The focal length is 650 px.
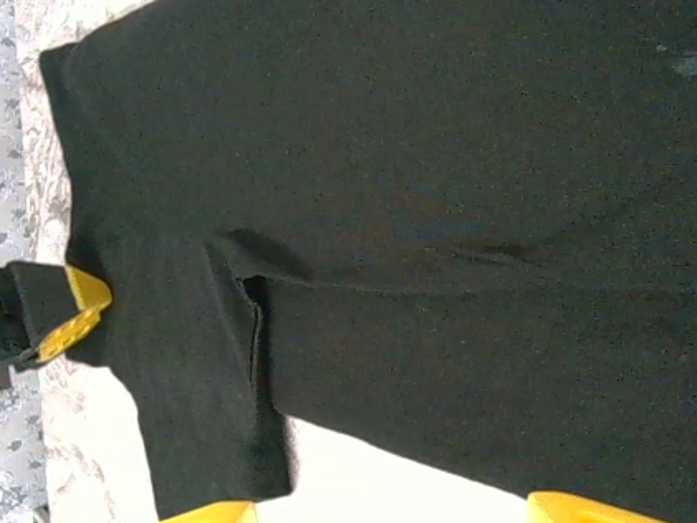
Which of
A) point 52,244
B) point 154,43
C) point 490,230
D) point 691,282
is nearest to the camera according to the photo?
point 691,282

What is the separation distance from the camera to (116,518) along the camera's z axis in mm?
533

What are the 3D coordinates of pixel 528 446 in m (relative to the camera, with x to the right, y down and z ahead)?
(0.062, 0.063, 0.217)

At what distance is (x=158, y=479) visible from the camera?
46.1 cm

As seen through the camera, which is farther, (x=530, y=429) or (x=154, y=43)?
(x=154, y=43)

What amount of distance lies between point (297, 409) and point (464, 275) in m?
0.131

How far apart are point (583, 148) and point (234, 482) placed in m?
0.281

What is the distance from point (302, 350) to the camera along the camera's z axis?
12.38 inches

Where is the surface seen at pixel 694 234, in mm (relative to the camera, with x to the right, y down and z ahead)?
(94, -7, 171)

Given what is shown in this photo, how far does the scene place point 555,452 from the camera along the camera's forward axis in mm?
209

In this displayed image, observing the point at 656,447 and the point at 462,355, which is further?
the point at 462,355

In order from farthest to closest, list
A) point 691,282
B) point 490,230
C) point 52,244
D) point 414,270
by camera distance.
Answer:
point 52,244
point 414,270
point 490,230
point 691,282

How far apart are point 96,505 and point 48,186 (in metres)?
0.288

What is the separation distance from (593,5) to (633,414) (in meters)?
0.122

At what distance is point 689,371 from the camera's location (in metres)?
0.174

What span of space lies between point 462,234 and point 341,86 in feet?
0.299

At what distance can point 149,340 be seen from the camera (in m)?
0.452

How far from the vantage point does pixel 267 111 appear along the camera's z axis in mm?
324

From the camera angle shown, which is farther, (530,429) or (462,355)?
(462,355)

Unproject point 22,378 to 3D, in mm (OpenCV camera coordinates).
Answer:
(-355, 128, 717)

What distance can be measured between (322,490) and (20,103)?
0.526 m

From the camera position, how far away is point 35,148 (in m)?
0.622

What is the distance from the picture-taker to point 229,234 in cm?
35.8
